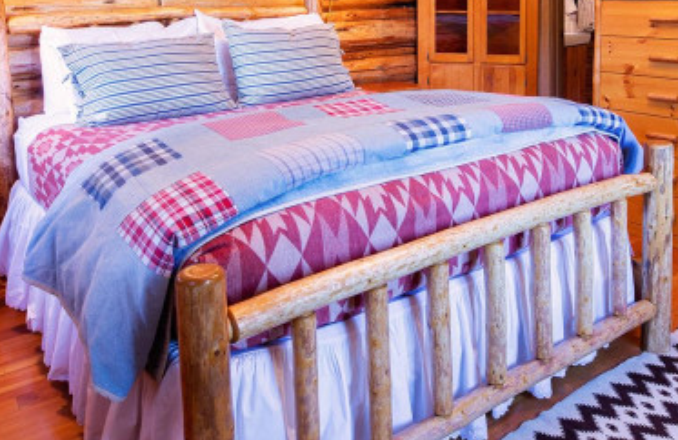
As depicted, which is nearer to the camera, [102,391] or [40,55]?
[102,391]

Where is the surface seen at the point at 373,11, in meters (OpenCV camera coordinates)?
(0.22, -1.30, 4.84)

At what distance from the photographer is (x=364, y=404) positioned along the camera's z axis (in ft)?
6.24

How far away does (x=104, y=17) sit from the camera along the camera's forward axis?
146 inches

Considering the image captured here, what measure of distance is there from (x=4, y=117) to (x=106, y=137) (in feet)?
3.33

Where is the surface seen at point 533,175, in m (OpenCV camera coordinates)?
(0.56, -0.13, 2.22)

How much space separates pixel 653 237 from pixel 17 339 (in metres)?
2.29

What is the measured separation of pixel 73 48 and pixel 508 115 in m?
1.83

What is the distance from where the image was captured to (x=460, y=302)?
2088 mm

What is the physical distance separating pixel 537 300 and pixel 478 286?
174 mm

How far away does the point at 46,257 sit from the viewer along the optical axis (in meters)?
2.14

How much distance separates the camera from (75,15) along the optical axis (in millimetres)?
3679

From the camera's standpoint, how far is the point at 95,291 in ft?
5.80

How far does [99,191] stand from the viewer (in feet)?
6.70

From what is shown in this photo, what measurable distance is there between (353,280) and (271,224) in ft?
0.72

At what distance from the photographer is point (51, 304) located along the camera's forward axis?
2.68m

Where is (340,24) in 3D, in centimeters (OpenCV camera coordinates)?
(2, -118, 470)

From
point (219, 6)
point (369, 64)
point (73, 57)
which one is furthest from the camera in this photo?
point (369, 64)

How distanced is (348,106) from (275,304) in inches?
49.2

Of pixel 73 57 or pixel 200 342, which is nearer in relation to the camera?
pixel 200 342

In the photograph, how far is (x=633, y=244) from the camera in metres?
3.66

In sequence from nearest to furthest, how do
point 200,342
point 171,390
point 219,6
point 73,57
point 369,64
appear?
point 200,342, point 171,390, point 73,57, point 219,6, point 369,64
